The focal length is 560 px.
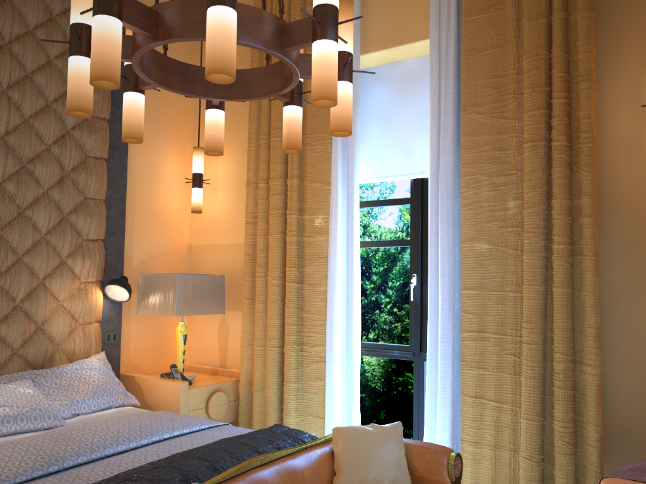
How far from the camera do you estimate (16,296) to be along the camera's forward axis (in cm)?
347

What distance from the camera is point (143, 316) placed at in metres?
4.38

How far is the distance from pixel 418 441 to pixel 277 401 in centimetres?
149

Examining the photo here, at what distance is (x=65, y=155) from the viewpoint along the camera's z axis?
12.3ft

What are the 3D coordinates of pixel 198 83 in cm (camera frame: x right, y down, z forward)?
(-52, -72, 235)

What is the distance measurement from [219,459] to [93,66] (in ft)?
5.36

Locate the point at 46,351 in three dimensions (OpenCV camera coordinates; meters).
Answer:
(-1.78, 0.63, 3.61)

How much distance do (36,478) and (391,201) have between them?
2.75 meters

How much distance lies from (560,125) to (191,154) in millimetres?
3037

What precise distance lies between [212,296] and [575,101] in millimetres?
2710

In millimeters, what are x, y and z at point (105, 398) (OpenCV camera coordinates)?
(-1387, 923, 3559)

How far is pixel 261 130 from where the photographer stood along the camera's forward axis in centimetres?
416

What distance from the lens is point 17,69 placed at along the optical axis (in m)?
3.49

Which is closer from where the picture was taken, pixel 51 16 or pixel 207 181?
pixel 51 16

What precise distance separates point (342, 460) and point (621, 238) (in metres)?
1.89

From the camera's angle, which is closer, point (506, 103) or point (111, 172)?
point (506, 103)

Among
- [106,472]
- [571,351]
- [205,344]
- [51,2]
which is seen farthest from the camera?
[205,344]

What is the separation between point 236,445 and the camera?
2601mm

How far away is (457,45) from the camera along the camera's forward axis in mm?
3477

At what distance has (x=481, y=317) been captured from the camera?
128 inches

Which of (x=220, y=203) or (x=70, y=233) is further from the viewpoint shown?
(x=220, y=203)

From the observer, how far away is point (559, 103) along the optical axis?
9.92 ft

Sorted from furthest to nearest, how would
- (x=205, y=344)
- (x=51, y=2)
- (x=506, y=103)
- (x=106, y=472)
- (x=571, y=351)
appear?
(x=205, y=344), (x=51, y=2), (x=506, y=103), (x=571, y=351), (x=106, y=472)
